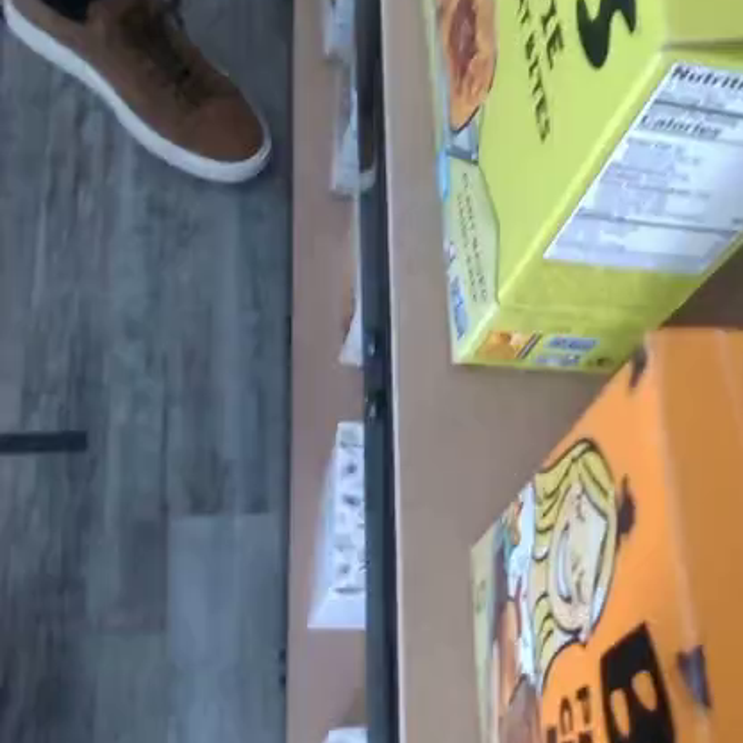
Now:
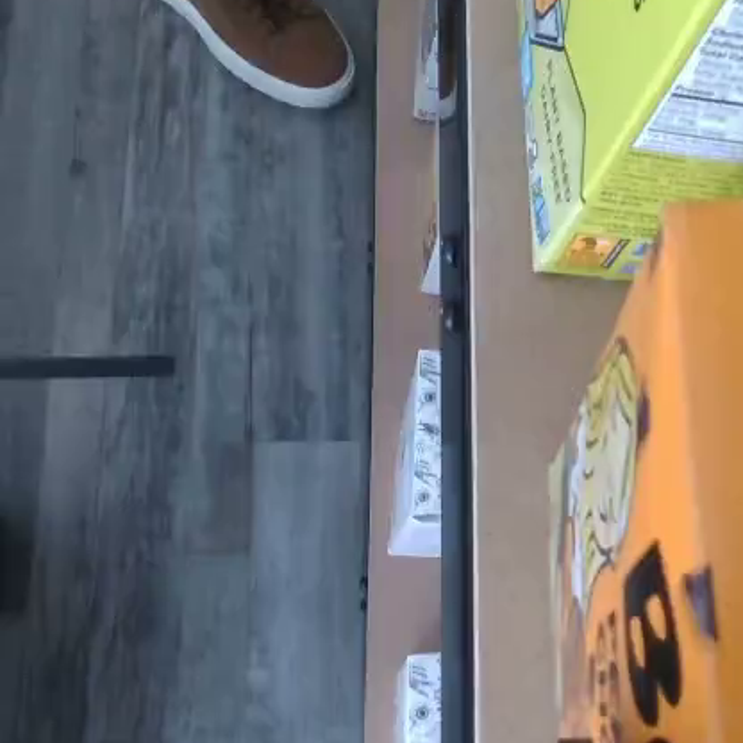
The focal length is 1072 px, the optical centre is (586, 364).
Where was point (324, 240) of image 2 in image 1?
[240, 311]
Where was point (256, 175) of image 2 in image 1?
[171, 248]
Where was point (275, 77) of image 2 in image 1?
[190, 152]
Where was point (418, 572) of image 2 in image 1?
[341, 647]
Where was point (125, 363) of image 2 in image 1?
[36, 439]
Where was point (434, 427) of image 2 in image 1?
[356, 499]
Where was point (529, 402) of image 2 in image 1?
[451, 487]
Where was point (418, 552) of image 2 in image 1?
[340, 624]
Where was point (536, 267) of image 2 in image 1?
[455, 359]
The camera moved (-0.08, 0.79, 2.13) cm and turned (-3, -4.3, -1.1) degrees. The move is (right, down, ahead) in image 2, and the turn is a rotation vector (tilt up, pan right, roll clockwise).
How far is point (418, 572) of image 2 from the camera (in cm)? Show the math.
Match in image 1: (341, 647)
Lens distortion: small
Corrected for the turn = (341, 647) rotated by (3, 4.3, 1.1) degrees = (422, 580)
Parallax in y = 580 − 572 = 8 px, too small to triangulate
Depth ≈ 88.9 cm
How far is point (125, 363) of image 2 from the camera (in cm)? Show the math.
Match in image 1: (36, 439)
Lens distortion: small
Corrected for the turn = (36, 439) rotated by (3, 4.3, 1.1) degrees = (134, 372)
Parallax in x = 134 − 125 = 9 px, too small to triangulate
Depth ≈ 96.9 cm
